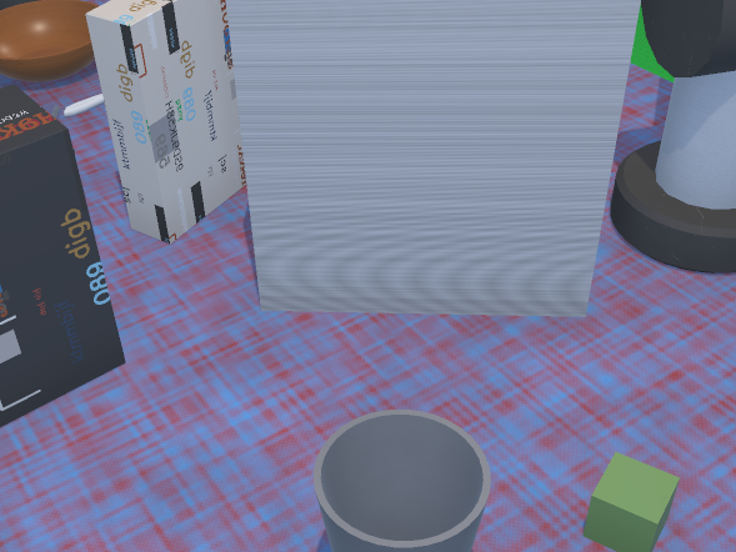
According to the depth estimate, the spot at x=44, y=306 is 50.6 centimetres from the camera.
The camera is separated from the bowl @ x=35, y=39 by 89.6 centimetres.
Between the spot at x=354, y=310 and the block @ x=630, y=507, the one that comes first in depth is the block @ x=630, y=507.
